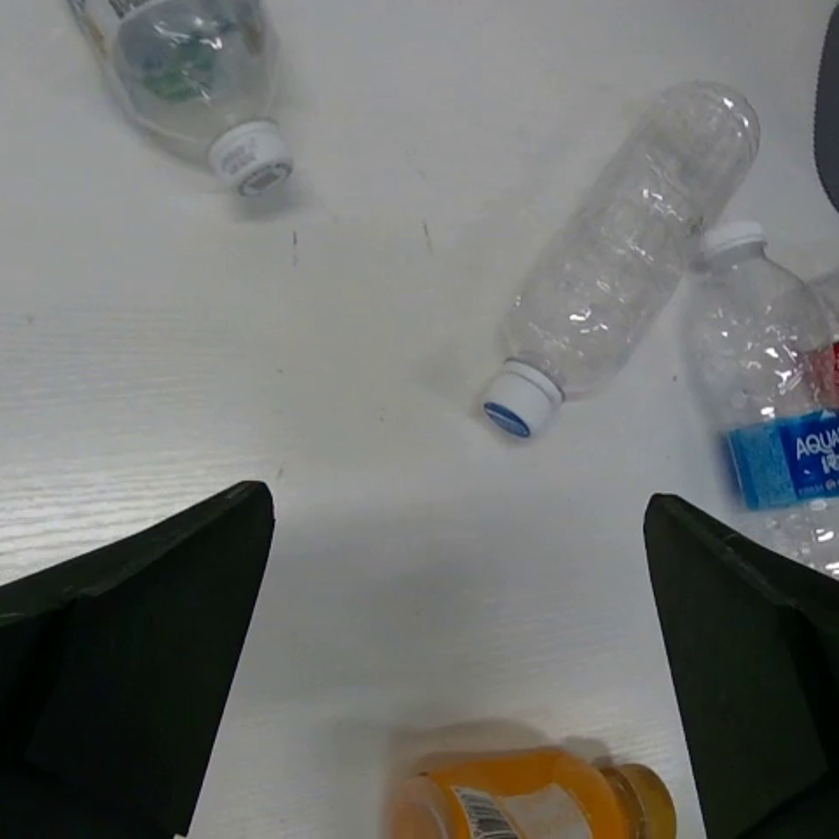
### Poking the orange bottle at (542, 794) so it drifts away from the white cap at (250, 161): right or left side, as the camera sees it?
left

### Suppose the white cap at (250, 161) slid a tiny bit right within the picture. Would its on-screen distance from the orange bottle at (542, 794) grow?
no

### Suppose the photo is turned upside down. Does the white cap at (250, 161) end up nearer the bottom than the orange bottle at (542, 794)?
yes

